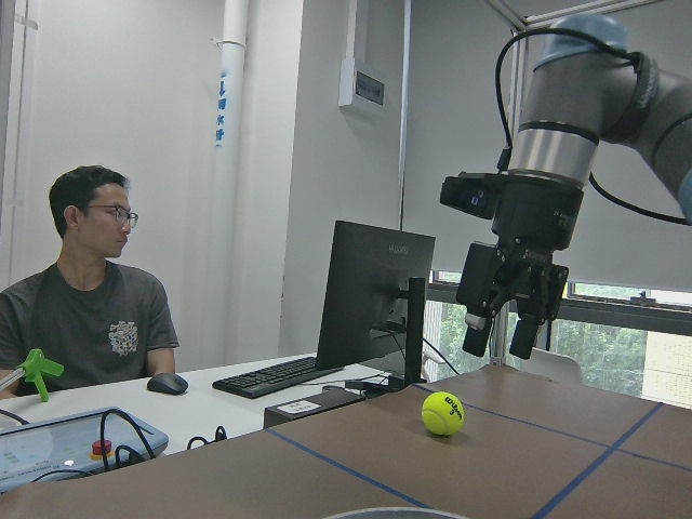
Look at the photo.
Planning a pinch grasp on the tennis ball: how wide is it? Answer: 68 mm
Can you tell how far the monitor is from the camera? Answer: 1191 mm
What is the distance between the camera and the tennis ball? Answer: 801 mm
